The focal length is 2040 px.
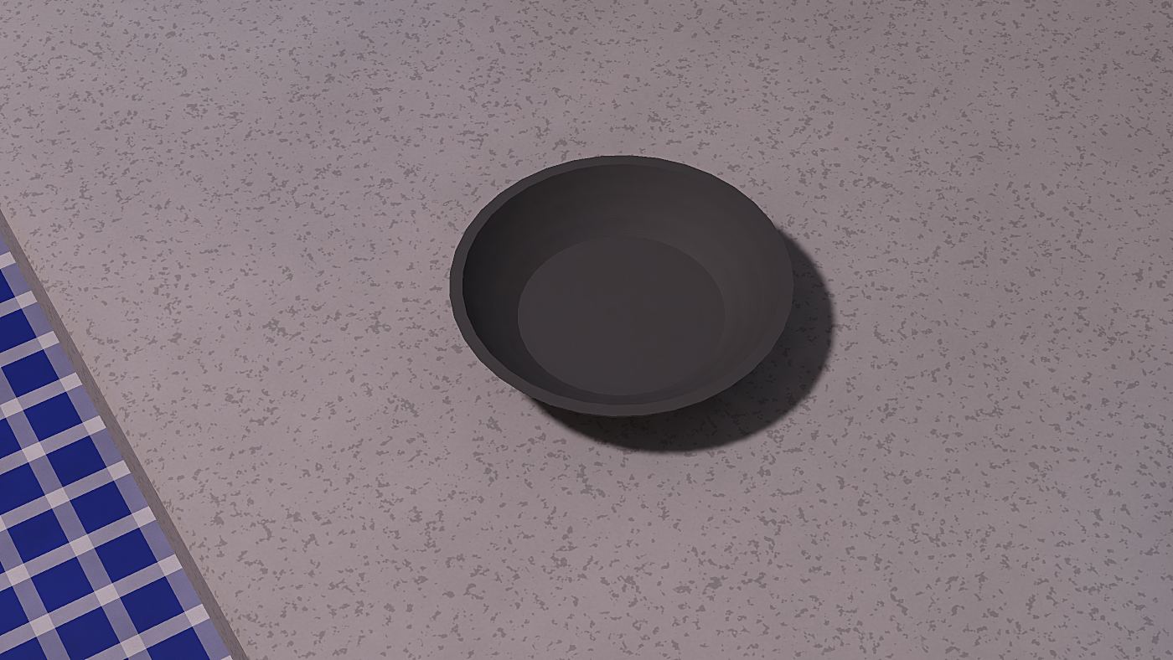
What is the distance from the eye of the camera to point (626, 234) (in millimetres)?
492

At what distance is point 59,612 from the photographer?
1.207m

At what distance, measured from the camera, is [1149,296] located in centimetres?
48.3

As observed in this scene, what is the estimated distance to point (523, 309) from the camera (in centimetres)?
47.7

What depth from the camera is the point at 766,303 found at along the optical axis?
18.38 inches

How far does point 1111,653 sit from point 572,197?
0.164 meters

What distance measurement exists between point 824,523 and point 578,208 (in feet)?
0.333

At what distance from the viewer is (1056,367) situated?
1.540 ft

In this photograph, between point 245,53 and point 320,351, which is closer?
point 320,351

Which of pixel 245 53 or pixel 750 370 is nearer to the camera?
pixel 750 370

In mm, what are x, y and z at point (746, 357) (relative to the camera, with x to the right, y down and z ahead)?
(36, 6, 452)

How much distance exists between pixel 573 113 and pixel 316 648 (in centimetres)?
16.6

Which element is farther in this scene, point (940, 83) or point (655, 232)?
point (940, 83)

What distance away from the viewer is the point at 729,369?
45.5cm

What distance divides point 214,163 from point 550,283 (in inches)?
3.80

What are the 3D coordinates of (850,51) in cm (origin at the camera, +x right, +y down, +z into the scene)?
(7.0, -7.3, 53.8)

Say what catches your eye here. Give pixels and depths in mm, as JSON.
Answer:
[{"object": "bowl", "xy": [621, 286], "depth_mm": 482}]

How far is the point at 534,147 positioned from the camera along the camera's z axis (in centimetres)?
51.7
